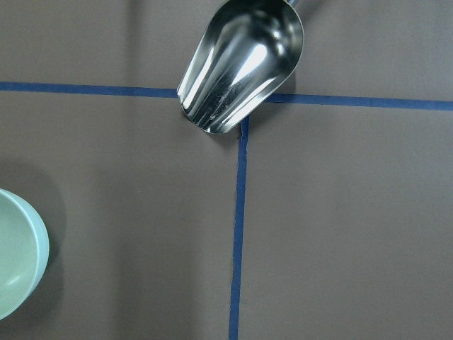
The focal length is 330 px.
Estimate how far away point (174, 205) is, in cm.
36.1
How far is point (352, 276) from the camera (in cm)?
35.4
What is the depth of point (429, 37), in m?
0.355
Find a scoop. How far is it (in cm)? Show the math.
Pixel: (249, 49)
Endpoints: (201, 39), (282, 82)
Size in pixels = sqrt((282 - 201)^2 + (82 - 39)^2) = 92 px
True size ≈ 9.3 cm
Distance from the camera = focal length * true size / size in pixels = 330 * 9.3 / 92 = 33.4 cm
